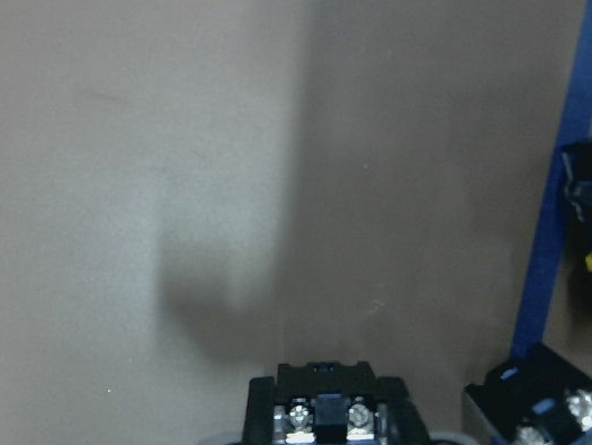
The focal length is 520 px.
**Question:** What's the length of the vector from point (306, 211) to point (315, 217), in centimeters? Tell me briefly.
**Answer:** The real-world distance between point (306, 211) and point (315, 217) is approximately 0.4 centimeters.

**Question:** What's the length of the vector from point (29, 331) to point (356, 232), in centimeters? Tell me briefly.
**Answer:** The real-world distance between point (29, 331) and point (356, 232) is approximately 11.0 centimeters.

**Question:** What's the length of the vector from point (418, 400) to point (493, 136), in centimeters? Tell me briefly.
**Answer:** The real-world distance between point (418, 400) and point (493, 136) is approximately 8.9 centimeters.

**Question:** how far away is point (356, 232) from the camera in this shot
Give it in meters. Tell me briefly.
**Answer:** The camera sees point (356, 232) at a depth of 0.166 meters.

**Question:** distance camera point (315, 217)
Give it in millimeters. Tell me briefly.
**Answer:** From where the picture was taken, point (315, 217) is about 165 millimeters away.

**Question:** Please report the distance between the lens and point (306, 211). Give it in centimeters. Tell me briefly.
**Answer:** Looking through the camera, point (306, 211) is about 16.5 centimeters away.

